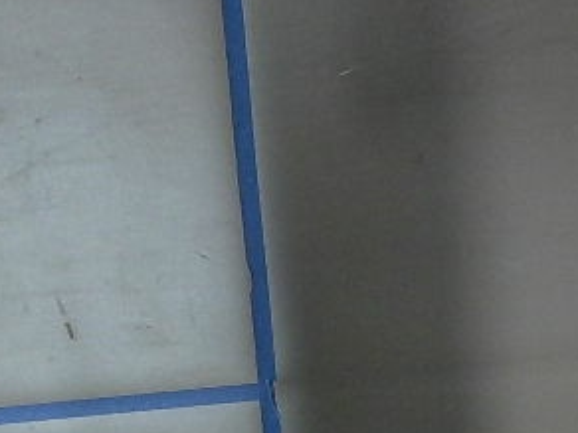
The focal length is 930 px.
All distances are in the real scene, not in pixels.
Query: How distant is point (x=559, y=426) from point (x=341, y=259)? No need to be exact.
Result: Looks like 15 centimeters.
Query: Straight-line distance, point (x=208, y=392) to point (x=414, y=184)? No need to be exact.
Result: Around 15 centimeters.
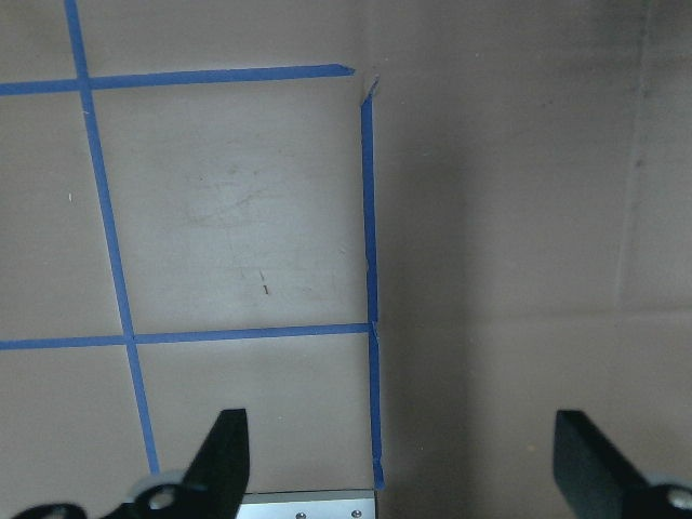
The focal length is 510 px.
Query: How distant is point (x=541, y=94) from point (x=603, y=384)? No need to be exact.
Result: Looks like 30 centimeters.
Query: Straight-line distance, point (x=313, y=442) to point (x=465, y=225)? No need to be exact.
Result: Around 27 centimeters.
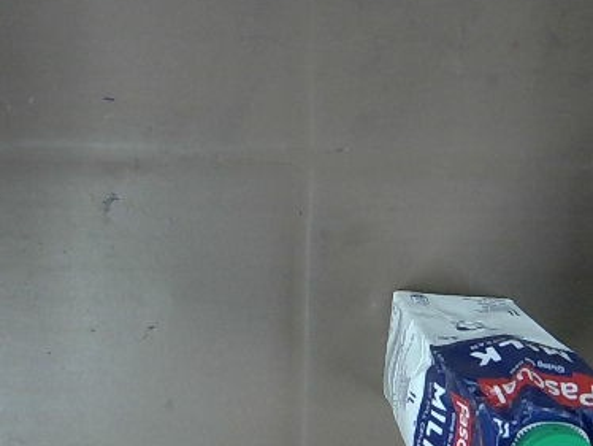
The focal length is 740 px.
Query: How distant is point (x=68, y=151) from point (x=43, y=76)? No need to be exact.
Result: Looks like 5 centimeters.
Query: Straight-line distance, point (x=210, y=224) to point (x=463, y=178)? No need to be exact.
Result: Around 16 centimeters.
